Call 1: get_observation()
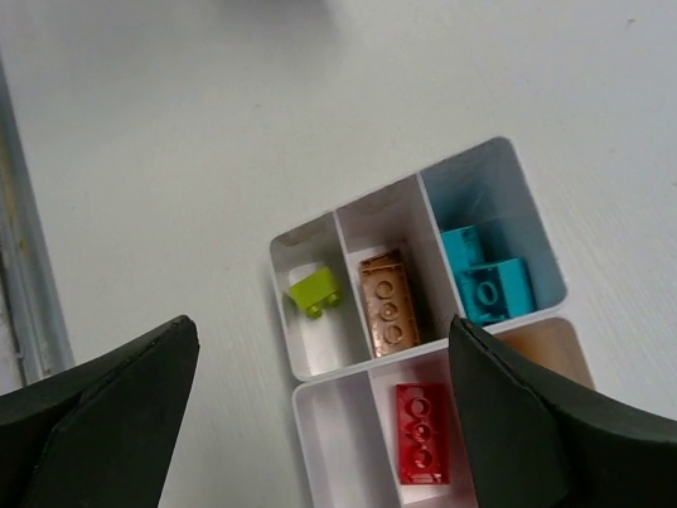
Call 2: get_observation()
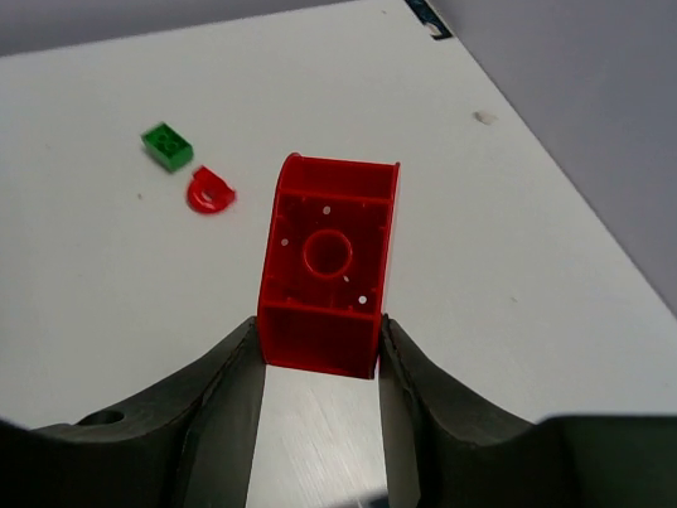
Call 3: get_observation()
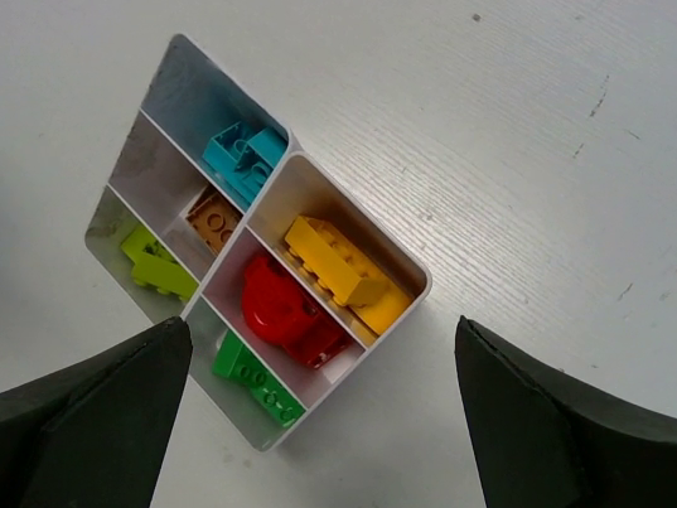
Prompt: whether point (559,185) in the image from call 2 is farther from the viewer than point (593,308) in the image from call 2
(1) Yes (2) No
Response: (1) Yes

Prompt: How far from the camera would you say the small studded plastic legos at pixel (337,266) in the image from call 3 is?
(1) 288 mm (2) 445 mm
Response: (1) 288 mm

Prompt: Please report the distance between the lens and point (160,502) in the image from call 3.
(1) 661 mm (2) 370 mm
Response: (2) 370 mm

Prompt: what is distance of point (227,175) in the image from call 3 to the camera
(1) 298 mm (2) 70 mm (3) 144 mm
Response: (1) 298 mm

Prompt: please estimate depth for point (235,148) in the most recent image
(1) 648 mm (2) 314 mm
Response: (2) 314 mm

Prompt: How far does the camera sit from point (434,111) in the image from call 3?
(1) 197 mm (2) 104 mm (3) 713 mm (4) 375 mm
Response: (4) 375 mm

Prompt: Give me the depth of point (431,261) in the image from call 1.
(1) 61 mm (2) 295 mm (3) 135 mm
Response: (2) 295 mm

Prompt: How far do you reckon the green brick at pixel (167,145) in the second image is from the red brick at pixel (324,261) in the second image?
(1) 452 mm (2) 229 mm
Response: (1) 452 mm

